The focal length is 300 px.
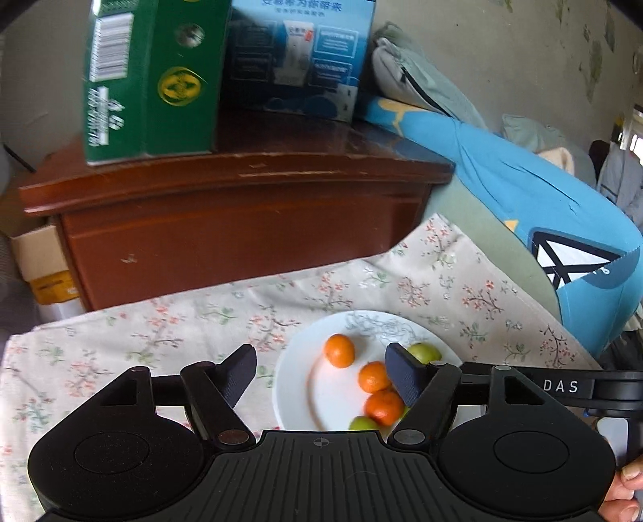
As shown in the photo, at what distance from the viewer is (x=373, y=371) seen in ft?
0.829

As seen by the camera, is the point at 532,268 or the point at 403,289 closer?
the point at 532,268

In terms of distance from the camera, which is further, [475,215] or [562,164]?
[562,164]

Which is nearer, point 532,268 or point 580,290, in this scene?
point 580,290

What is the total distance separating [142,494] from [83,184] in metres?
0.234

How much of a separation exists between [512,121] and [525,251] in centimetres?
80.3

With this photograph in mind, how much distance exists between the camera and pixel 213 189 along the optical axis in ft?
0.810

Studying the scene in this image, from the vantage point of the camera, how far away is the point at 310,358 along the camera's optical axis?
0.911 feet

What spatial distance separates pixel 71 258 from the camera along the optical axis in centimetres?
21.7

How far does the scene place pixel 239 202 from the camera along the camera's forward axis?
269 mm

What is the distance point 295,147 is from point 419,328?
0.770 feet

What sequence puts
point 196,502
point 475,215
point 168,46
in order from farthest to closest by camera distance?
point 475,215 → point 168,46 → point 196,502

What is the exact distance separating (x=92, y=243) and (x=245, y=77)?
1.179 ft

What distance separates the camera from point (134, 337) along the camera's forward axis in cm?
25.8

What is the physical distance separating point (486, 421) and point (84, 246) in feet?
1.018

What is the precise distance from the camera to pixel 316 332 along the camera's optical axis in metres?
0.299

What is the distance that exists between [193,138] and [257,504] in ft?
0.779

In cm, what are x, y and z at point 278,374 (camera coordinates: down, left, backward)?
(8.5, 3.8, -25.0)

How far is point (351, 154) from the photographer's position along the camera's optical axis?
277 millimetres

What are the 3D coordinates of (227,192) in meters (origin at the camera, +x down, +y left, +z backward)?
(-0.077, 0.087, -0.256)

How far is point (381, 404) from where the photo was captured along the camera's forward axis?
9.02 inches

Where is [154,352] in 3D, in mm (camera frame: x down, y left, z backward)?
(73, 164, -253)

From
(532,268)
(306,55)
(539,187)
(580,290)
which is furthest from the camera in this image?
(306,55)
